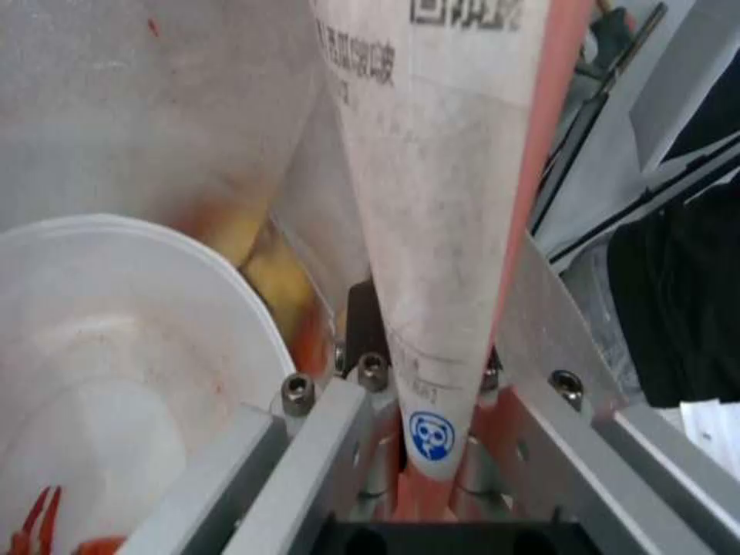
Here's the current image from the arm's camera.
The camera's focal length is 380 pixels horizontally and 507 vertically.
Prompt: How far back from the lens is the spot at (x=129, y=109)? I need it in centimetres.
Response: 23.2

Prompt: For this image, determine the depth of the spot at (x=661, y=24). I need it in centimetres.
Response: 186.7

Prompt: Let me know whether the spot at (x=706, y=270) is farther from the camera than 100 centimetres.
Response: no

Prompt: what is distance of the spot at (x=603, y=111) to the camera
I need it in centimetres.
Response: 223.7

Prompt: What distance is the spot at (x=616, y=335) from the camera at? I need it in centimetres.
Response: 65.8

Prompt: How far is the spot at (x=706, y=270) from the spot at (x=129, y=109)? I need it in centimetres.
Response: 76.2

